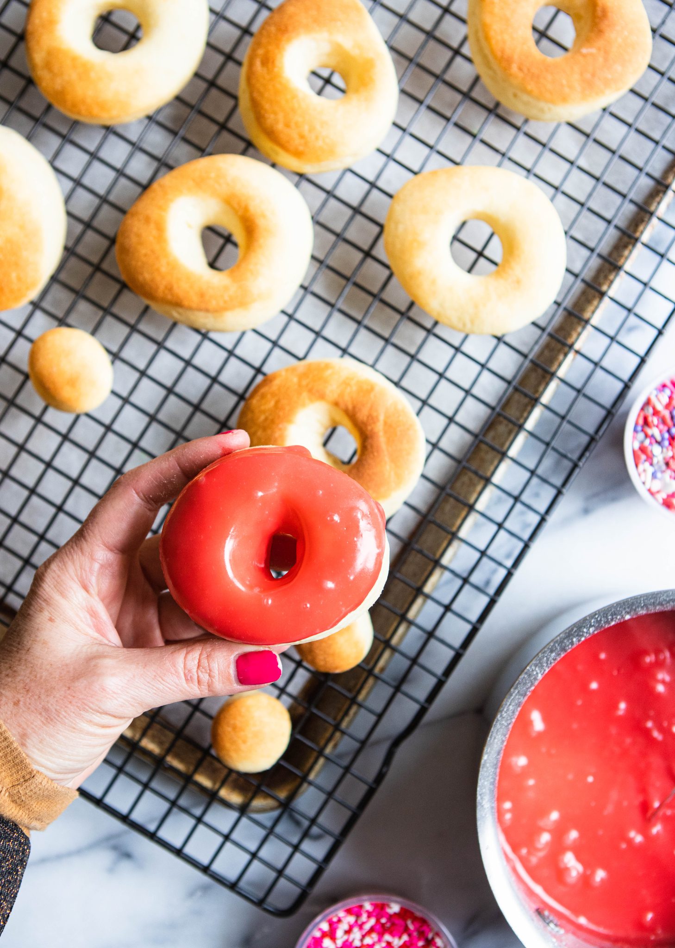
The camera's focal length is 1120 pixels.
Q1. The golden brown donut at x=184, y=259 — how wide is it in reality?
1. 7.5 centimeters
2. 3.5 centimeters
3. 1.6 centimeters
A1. 1.

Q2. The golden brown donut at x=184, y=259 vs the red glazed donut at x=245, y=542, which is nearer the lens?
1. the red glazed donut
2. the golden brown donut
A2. 1.

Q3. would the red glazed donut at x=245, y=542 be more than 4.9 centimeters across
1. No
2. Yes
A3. 2.

